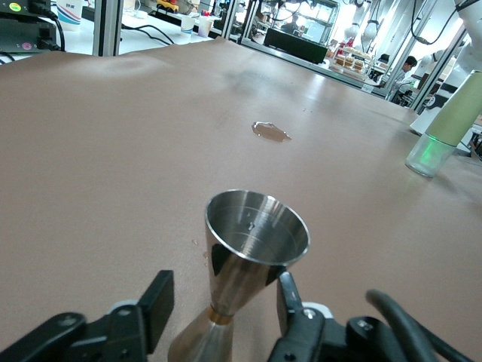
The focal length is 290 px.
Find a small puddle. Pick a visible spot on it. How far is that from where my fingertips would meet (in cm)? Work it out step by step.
Where the fingertips would meet: pixel (225, 294), depth: about 16.4 cm
Small puddle: pixel (271, 131), depth: about 60.6 cm
Forward = object depth - fingertip depth = 60.6 - 16.4 = 44.2 cm
Right of the fingertips: about 6.9 cm
Down from the fingertips: about -17.1 cm
Distance = sqrt(forward^2 + right^2 + down^2) = sqrt(44.2^2 + 6.9^2 + (-17.1)^2) = 47.9 cm
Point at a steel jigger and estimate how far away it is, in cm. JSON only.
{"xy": [256, 234], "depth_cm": 13.8}
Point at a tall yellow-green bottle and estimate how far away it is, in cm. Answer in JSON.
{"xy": [444, 127], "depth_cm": 63.0}
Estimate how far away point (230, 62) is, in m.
1.121
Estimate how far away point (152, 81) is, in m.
0.637
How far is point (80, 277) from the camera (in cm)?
20.9
